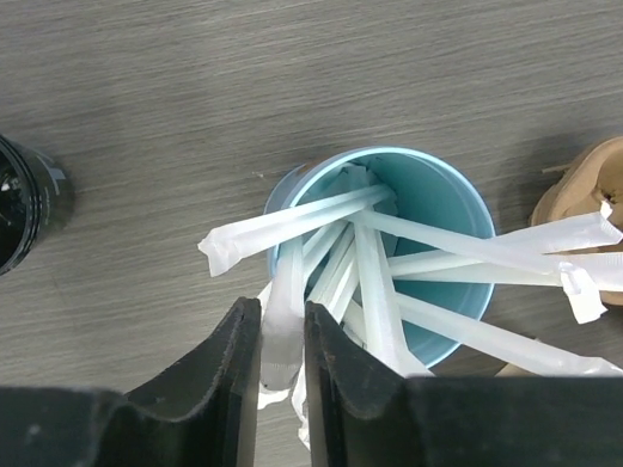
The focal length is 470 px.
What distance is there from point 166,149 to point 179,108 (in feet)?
0.104

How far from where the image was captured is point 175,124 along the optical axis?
34.0 centimetres

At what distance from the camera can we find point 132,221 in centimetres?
34.4

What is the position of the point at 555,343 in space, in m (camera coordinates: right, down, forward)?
(0.205, 0.093, 0.399)

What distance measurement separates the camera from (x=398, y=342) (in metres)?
0.208

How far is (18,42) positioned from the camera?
32.1 centimetres

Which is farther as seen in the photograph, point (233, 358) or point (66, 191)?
point (66, 191)

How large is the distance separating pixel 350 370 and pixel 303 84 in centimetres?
29.4

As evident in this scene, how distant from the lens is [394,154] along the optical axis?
22.5cm

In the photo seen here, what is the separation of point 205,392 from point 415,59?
1.101ft

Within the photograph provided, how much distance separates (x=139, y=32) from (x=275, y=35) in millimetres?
96

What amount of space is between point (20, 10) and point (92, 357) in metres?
0.255

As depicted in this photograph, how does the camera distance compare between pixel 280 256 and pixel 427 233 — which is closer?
pixel 280 256

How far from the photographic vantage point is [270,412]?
0.376 metres

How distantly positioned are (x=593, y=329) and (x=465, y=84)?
0.232m

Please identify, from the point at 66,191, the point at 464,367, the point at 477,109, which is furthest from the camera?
the point at 464,367

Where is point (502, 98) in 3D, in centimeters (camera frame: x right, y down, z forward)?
(14.6, -10.3, 36.8)

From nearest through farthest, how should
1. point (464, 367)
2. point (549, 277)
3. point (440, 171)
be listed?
point (549, 277)
point (440, 171)
point (464, 367)

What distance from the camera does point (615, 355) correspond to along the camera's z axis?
0.407 metres

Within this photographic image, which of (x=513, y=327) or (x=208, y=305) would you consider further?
(x=513, y=327)

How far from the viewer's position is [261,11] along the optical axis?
339 mm

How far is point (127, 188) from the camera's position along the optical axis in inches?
13.43

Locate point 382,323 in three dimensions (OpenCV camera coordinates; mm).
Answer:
(32, 41, 214)
